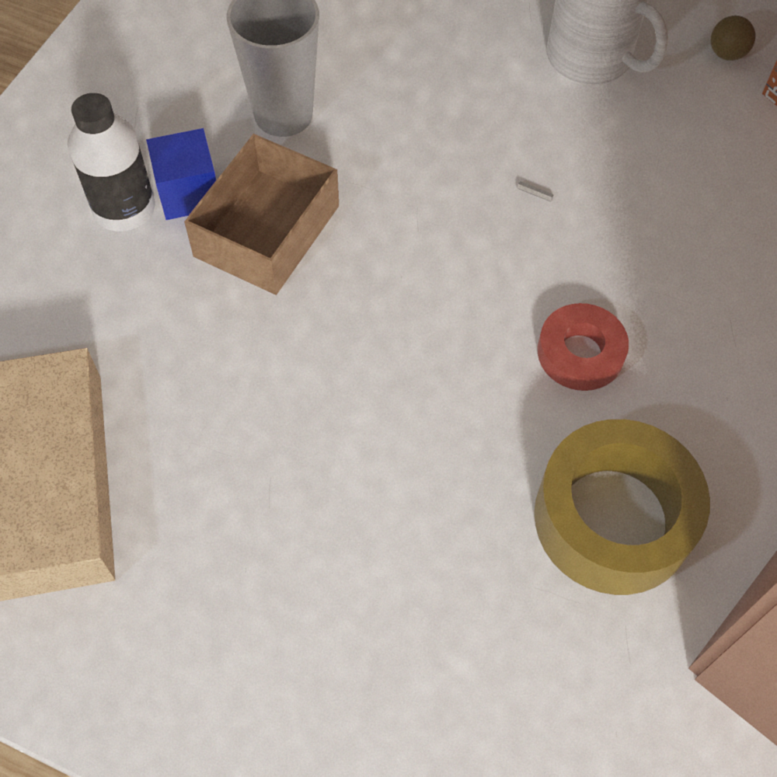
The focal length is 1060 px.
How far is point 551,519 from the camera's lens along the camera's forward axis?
72.1 cm

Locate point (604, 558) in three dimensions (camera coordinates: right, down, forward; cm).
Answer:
(14.4, 11.3, 70.8)

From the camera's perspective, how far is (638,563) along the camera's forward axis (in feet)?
2.317

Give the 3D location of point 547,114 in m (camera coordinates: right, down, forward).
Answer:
(0.144, -0.248, 0.960)

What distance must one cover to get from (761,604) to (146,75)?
0.709 metres

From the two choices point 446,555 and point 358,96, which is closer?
point 446,555

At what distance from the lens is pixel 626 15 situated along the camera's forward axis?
0.912 meters

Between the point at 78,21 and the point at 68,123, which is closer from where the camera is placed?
the point at 68,123

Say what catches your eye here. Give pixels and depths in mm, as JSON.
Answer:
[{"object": "bottle", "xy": [109, 165], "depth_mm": 822}]

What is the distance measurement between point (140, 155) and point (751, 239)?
1.675 feet

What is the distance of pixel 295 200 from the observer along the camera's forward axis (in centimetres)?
90.6

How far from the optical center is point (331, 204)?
889 mm

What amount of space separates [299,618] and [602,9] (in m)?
0.566

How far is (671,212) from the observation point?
2.980 feet

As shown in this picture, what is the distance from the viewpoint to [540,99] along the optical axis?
0.969 metres

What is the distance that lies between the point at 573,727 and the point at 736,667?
115 millimetres

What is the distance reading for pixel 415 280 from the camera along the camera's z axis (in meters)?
0.871

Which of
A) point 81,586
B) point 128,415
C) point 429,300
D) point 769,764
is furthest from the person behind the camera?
point 429,300
